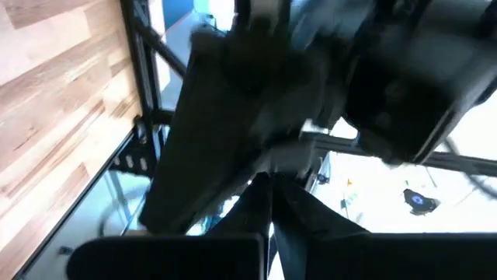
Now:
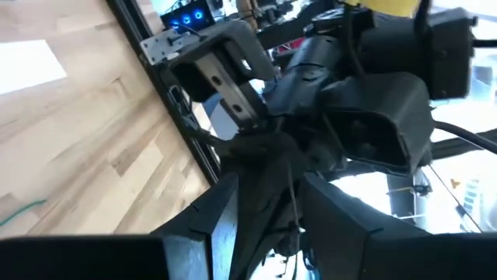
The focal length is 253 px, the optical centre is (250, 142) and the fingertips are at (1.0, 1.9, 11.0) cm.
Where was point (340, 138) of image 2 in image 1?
[350, 92]
